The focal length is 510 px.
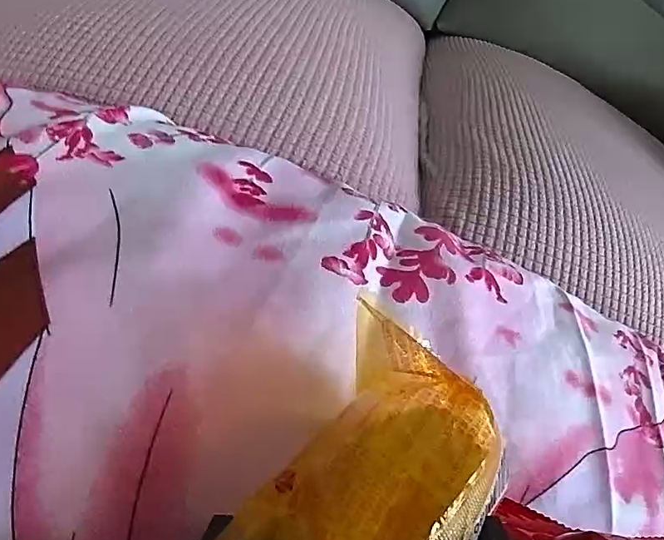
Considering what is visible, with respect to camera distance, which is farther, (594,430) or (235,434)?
(594,430)

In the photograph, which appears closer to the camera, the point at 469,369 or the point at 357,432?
the point at 357,432

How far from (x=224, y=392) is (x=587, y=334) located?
189 mm

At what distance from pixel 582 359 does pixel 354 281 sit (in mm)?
115

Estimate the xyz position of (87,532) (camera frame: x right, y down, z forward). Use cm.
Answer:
(-5.8, 5.7, 9.7)

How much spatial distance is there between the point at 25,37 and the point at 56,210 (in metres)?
0.208

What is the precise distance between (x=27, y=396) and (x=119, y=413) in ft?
0.083

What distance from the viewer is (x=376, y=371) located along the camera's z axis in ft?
0.420

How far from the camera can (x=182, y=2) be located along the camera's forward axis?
368 millimetres

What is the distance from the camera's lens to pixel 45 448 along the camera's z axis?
0.342ft

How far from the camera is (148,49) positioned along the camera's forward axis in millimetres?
292

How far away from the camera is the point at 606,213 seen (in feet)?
1.135

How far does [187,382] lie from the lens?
5.19 inches

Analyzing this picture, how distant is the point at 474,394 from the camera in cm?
11.9

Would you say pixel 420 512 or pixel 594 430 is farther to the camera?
pixel 594 430

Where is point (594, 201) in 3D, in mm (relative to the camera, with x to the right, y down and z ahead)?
(197, -62, 353)

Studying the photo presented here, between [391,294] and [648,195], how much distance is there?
14.44 inches

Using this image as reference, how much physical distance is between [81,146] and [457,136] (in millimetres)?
297

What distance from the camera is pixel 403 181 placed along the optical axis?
330 mm

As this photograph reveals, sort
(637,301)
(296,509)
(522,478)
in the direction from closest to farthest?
1. (296,509)
2. (522,478)
3. (637,301)

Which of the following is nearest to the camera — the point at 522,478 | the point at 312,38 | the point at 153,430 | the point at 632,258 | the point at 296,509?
the point at 296,509

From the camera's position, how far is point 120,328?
0.136m

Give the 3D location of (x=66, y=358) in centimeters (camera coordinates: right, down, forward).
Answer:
(-7.1, 2.0, 12.3)
